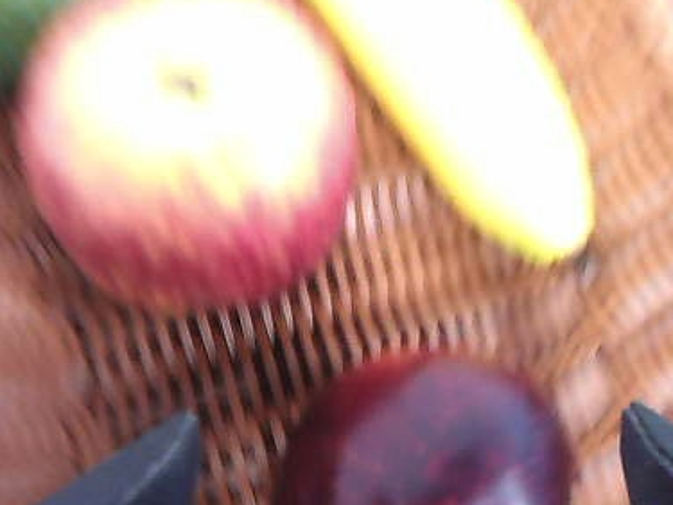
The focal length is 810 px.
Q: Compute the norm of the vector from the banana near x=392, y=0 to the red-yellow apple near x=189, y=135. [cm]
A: Approximately 6.6 centimeters.
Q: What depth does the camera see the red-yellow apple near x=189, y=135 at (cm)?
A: Around 15.6 centimeters.
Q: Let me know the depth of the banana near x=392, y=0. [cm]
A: Roughly 19.2 centimeters.
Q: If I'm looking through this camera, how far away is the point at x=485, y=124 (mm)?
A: About 193 millimeters from the camera.
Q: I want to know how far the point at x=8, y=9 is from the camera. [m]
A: Close to 0.190 meters.
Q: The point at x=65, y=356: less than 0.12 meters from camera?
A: No
